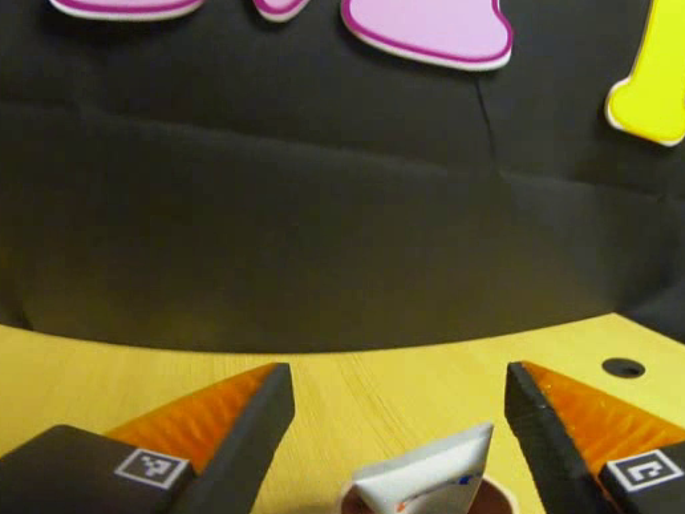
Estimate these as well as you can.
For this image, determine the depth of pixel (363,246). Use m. 0.343 m
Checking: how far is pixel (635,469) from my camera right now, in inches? 2.5 in
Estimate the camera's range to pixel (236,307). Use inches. 13.9 in
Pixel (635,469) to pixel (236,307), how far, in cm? 32.5 cm
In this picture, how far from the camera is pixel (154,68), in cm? 23.7 cm
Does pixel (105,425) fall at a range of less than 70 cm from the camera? Yes
